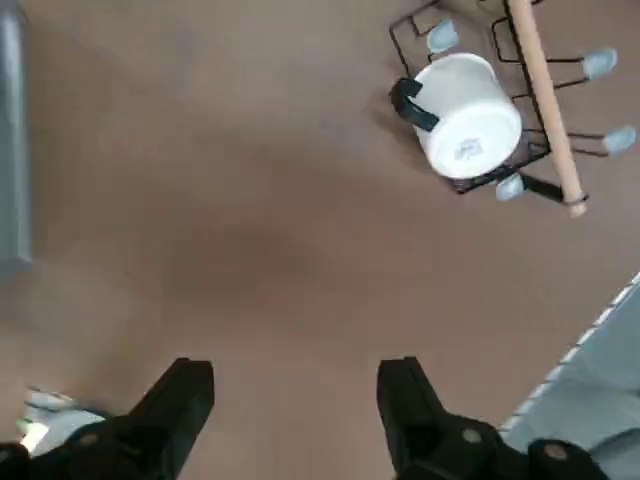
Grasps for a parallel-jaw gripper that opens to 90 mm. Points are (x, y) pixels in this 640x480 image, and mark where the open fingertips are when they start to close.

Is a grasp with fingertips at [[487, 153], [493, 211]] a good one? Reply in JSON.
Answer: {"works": true}

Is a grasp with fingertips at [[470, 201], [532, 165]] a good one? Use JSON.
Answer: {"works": true}

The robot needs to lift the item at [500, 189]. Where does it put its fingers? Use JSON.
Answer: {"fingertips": [[501, 206], [502, 153]]}

